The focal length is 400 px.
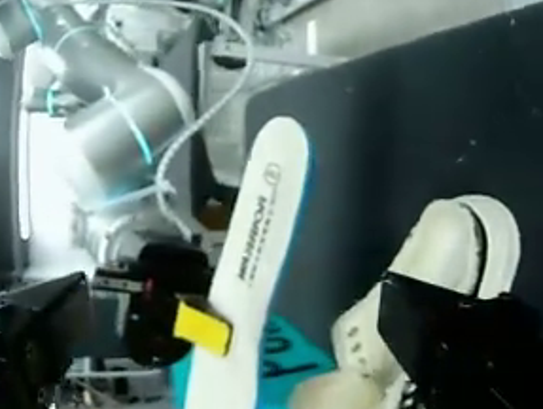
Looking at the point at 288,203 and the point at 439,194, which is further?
the point at 439,194

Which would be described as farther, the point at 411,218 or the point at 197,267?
the point at 411,218

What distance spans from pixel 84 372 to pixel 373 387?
4.261 m

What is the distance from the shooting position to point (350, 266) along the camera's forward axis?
1.509 ft

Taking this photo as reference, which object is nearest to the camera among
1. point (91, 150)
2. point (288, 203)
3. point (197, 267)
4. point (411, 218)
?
point (288, 203)

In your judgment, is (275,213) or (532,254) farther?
(532,254)

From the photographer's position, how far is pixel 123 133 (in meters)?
0.412

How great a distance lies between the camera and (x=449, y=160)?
0.313 metres

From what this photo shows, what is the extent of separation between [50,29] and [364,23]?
4.499ft

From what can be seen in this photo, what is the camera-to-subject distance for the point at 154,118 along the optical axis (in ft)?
1.399

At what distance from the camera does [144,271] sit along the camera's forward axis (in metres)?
0.298

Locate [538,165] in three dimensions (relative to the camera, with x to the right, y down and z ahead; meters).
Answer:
(0.185, -0.019, 0.231)

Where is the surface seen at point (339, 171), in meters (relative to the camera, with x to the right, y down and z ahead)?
(0.082, -0.039, 0.475)

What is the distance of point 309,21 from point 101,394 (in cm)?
418.4

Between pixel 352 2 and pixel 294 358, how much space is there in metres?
1.597

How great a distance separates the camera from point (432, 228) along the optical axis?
0.272 metres

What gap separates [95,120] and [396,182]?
12.81 inches

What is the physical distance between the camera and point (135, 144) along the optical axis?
0.419 meters

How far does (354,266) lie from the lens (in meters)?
0.454

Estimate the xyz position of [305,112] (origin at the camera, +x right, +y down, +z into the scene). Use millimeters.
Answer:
(49, -127, 548)

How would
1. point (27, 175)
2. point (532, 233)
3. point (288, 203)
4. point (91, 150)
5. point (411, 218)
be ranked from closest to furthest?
point (288, 203) → point (532, 233) → point (411, 218) → point (91, 150) → point (27, 175)

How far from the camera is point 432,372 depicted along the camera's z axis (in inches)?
3.19

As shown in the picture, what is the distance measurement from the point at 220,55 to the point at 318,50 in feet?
2.495
